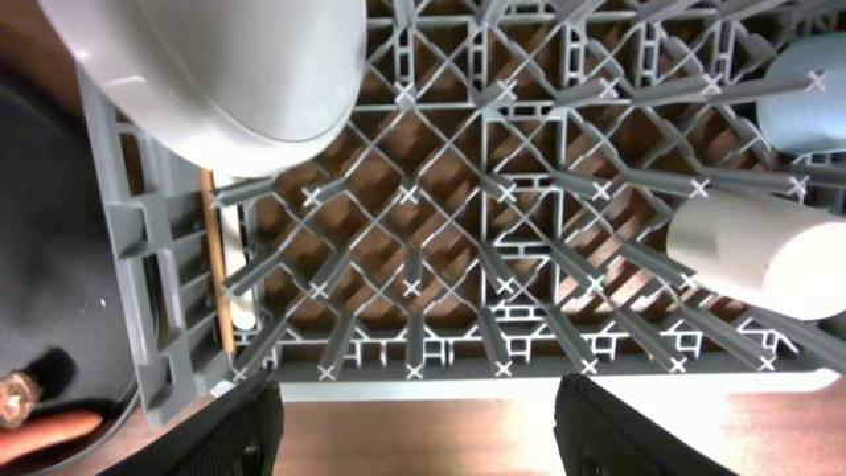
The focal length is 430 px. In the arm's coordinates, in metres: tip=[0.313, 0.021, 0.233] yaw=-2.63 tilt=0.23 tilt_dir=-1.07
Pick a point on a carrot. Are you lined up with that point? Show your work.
Carrot: pixel (57, 429)
Spot straight below the gripper: (420, 219)
Error right in the image ≈ -0.299 m
Error up in the image ≈ -0.173 m
Image right, in the arm's axes = (cos(yaw), sin(yaw)) = (cos(-2.63), sin(-2.63)) = (-0.872, -0.490)
Image up, in the arm's axes = (-sin(yaw), cos(yaw)) = (0.490, -0.872)
Move = error right × image right + error up × image up = -0.299 × (-0.872, -0.490) + (-0.173) × (0.490, -0.872) = (0.176, 0.297) m
Goal = tip + move = (0.313, 0.021) + (0.176, 0.297) = (0.489, 0.318) m
Length of the move = √(0.176² + 0.297²) = 0.345 m
Lined up (within 0.02 m)? 0.345 ≥ 0.02, so no
